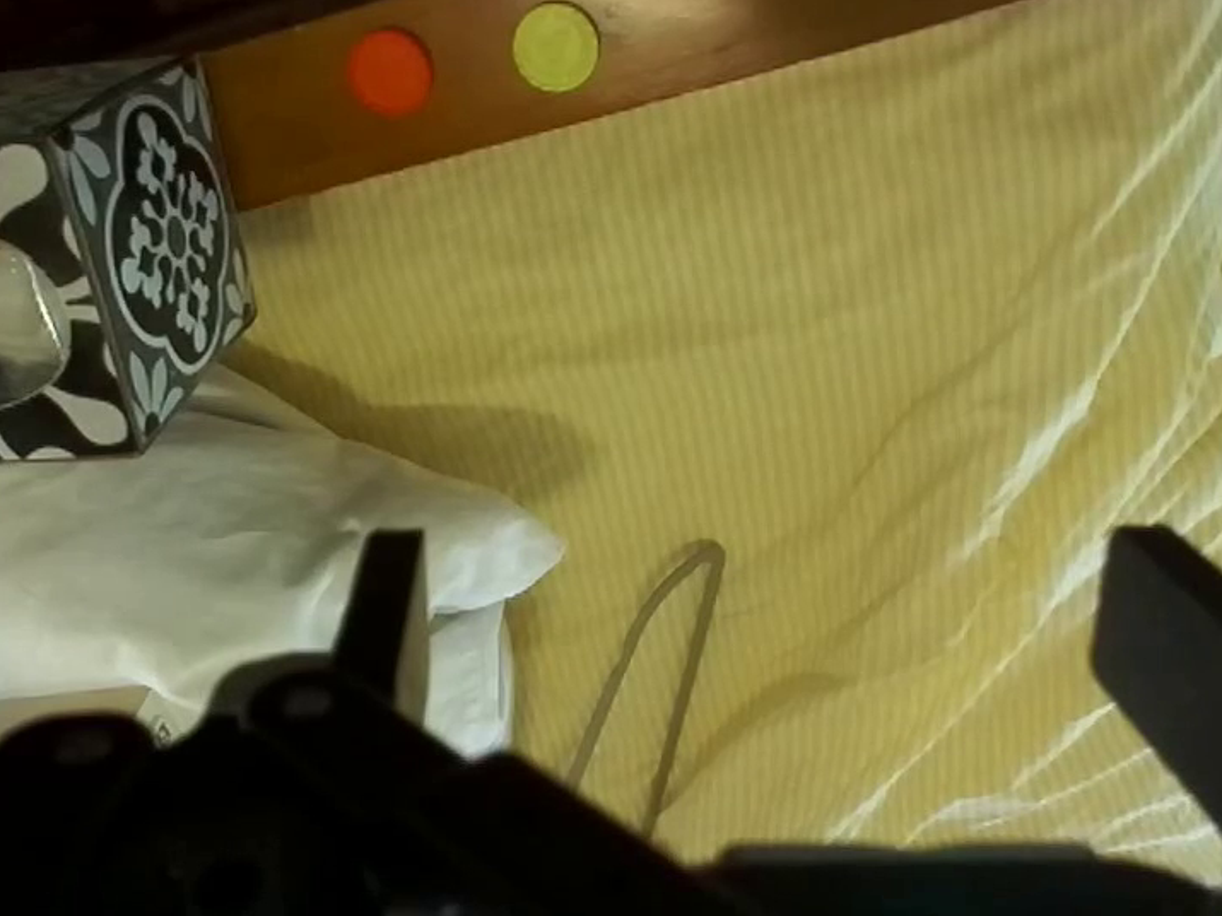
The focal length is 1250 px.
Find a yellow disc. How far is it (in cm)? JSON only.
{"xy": [554, 35], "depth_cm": 50.4}
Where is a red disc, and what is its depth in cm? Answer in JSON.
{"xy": [387, 65], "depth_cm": 51.9}
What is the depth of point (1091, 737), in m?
0.677
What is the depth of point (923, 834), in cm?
70.6
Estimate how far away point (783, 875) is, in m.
0.094
